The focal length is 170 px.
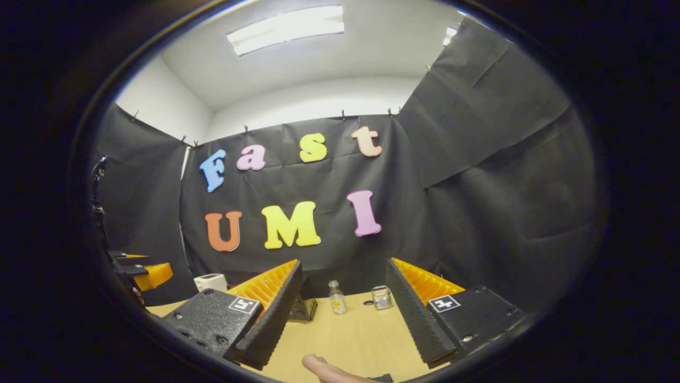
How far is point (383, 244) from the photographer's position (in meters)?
0.962

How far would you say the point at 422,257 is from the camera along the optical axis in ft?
3.004

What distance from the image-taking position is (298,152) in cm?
113.7

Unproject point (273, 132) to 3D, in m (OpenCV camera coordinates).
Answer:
(-0.533, -0.565, 1.192)

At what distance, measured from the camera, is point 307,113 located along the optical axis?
4.768 feet

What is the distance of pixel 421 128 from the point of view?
0.980 metres

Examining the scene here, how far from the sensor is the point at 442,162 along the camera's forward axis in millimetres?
839

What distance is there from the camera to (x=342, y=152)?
113.5 centimetres

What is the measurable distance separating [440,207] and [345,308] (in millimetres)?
811

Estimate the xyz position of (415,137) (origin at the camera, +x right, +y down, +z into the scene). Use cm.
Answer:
(52.6, -46.2, 106.3)

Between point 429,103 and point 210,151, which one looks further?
point 210,151

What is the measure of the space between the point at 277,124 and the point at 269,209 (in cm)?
84.5

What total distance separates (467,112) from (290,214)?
3.884ft

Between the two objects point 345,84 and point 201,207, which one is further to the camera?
point 345,84

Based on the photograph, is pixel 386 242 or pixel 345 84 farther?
pixel 345 84

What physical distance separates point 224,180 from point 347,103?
1437mm

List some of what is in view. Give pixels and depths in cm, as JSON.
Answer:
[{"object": "oven", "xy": [305, 307], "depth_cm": 51.5}]

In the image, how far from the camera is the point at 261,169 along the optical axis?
108.4 cm
